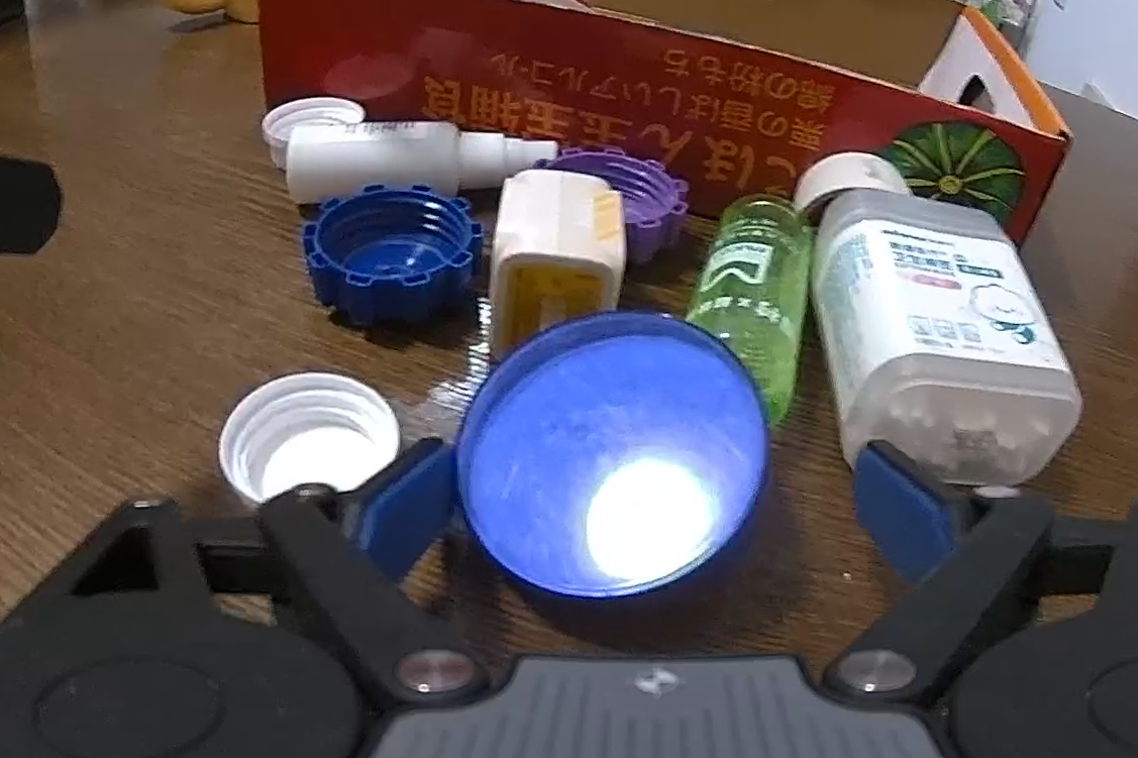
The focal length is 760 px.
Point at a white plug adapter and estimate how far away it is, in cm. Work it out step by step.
Position in the image: (552, 256)
Edge pixels: (490, 263), (625, 263)
Apparent size = 625 − 490 = 135 px
Physical size ≈ 3.3 cm
Depth = focal length × physical size ÷ apparent size = 760 × 3.3 ÷ 135 = 18.6 cm
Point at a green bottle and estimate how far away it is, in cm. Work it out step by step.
Position in the image: (753, 293)
Edge pixels: (689, 298), (806, 316)
Apparent size = √((806 − 689)² + (316 − 298)²) = 118 px
Physical size ≈ 3.2 cm
Depth = focal length × physical size ÷ apparent size = 760 × 3.2 ÷ 118 = 20.6 cm
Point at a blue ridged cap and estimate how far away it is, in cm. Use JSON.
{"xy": [391, 251], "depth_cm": 22.4}
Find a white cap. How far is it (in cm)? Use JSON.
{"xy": [305, 443], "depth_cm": 14.9}
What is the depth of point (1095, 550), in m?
0.078
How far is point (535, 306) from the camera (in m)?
0.187
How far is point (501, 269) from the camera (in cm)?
18.1
